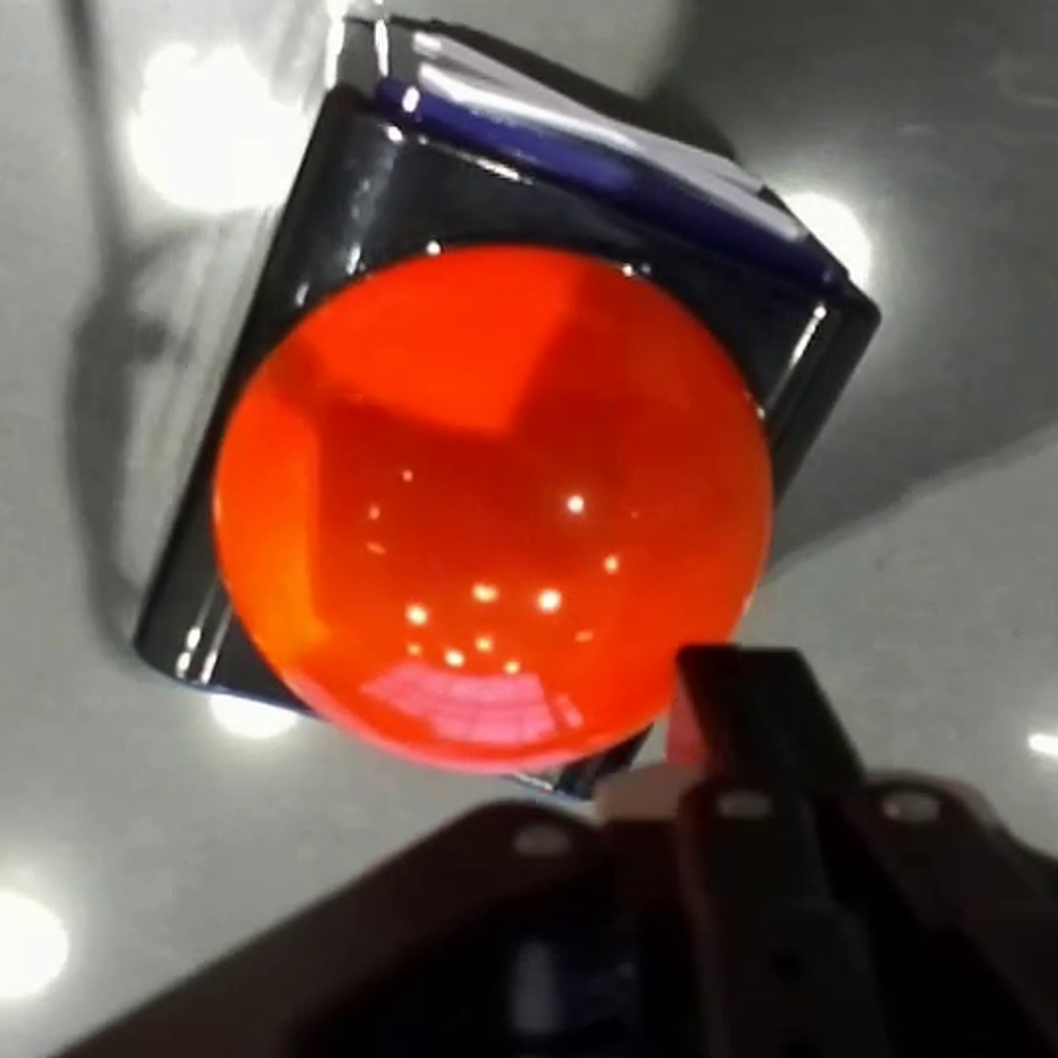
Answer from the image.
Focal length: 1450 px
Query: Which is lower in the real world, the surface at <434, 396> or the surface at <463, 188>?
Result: The surface at <463, 188>
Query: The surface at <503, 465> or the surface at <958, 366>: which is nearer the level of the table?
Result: The surface at <958, 366>
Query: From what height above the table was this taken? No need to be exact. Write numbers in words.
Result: Thirty centimetres
